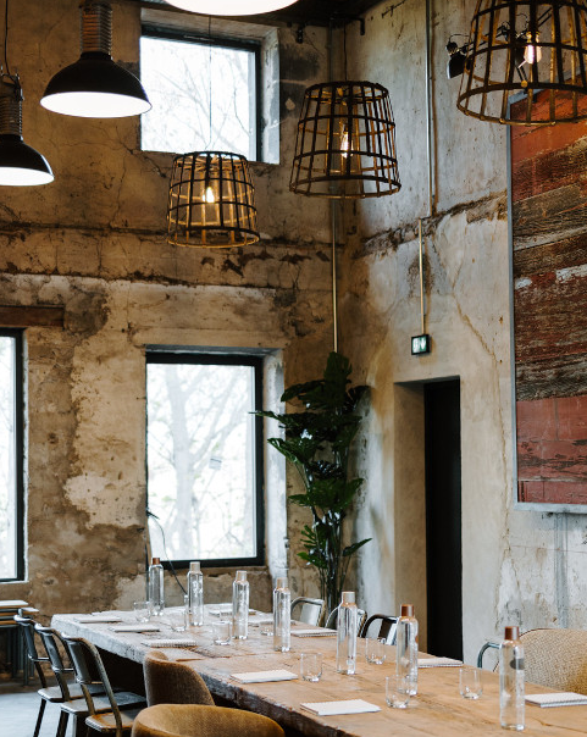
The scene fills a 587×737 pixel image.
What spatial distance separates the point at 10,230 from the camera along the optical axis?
8.91 m

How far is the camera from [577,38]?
166 inches

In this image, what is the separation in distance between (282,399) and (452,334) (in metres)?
1.69

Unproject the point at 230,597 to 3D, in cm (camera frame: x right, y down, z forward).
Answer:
(-51, 182, 941)

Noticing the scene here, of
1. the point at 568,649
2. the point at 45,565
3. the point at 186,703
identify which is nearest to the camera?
the point at 186,703

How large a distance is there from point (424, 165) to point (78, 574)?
3.92 meters

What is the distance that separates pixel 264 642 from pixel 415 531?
3.65 meters

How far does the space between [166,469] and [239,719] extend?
588 cm

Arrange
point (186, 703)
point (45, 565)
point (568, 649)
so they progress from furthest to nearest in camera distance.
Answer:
1. point (45, 565)
2. point (568, 649)
3. point (186, 703)

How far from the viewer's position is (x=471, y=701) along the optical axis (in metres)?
3.84

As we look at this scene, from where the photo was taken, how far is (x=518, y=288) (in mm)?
7313

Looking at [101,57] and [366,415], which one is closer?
[101,57]

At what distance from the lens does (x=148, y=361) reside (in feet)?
31.2

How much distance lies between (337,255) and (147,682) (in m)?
6.26

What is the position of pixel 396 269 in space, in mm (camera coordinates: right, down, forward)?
(773, -746, 9001)

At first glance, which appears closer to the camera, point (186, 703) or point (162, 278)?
point (186, 703)

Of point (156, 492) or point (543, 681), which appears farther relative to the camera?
point (156, 492)

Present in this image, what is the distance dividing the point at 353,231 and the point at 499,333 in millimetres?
2437

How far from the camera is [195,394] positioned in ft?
31.8

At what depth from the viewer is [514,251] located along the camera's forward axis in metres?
7.36

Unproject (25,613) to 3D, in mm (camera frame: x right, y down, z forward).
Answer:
(-1628, 1486, 7230)

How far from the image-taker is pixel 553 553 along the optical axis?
23.1 ft

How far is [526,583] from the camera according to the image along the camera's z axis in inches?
287
